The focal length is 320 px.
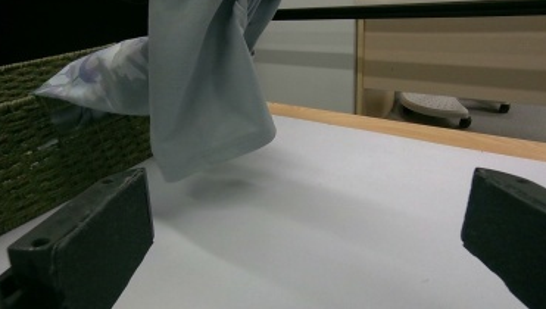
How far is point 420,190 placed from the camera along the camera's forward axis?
1.037 feet

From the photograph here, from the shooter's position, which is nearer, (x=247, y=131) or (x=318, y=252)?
(x=318, y=252)

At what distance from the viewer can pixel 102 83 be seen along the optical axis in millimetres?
306

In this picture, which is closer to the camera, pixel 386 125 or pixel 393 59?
pixel 386 125

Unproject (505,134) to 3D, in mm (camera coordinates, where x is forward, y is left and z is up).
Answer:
(1608, -1190, 101)

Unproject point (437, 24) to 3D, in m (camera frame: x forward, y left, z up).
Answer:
(1.254, -0.653, 0.515)

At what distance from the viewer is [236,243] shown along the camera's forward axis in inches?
10.77

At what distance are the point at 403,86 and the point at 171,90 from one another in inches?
54.02

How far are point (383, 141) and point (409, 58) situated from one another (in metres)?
1.130

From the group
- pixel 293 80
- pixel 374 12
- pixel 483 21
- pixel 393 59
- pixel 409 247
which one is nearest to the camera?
pixel 409 247

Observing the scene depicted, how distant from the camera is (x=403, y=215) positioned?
11.22 inches

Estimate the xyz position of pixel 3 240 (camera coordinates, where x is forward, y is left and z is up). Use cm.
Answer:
(31.1, 26.2, -8.4)

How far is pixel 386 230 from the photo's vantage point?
0.271 meters

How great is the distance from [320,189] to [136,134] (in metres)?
0.249

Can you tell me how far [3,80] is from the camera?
1.620 ft

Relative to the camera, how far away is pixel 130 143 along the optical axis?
0.412 meters

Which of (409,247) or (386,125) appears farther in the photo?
(386,125)

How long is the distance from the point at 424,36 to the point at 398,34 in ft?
0.350

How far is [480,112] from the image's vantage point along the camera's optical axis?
1.865m

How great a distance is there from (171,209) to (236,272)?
0.114 metres

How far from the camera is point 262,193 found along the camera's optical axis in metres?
0.335

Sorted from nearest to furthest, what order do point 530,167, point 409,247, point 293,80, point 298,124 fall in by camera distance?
point 409,247, point 530,167, point 298,124, point 293,80

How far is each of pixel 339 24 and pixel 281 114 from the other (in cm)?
102.8
